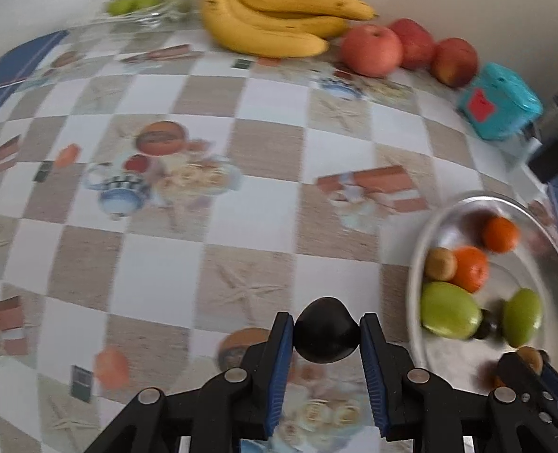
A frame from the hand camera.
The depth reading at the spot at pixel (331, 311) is 4 in.
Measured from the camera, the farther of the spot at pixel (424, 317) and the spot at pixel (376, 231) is the spot at pixel (376, 231).
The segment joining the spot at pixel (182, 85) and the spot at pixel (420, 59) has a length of 12 in.
